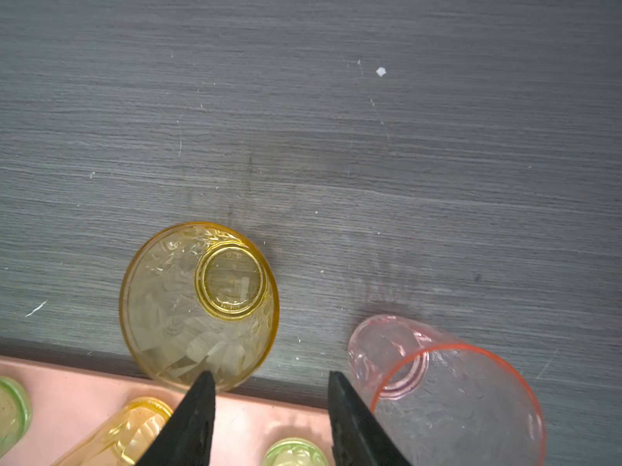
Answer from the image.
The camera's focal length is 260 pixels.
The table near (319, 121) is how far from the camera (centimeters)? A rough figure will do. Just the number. 23
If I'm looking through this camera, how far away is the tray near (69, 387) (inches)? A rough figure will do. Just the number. 8
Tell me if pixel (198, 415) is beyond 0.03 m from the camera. yes
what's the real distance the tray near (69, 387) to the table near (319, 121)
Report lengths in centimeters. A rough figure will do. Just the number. 31
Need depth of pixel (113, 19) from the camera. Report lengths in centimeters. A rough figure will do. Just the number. 21
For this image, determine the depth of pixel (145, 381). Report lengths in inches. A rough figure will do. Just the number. 8
